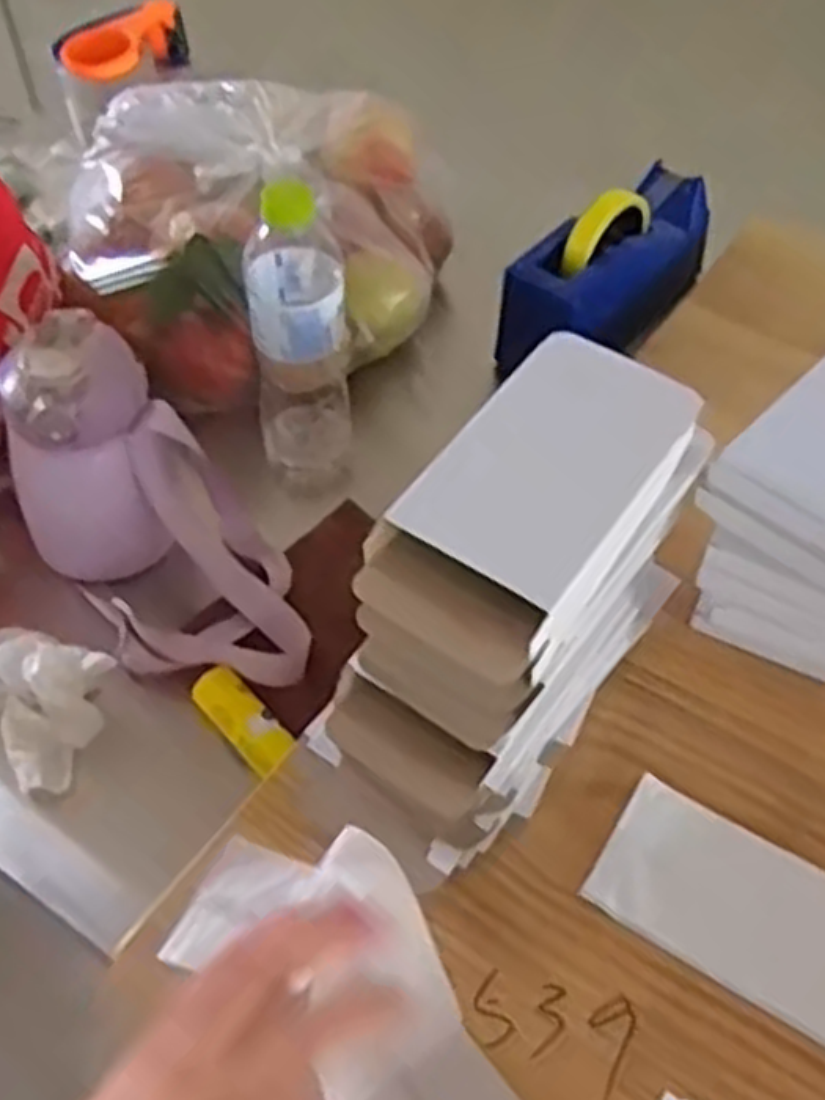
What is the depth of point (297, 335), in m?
0.739
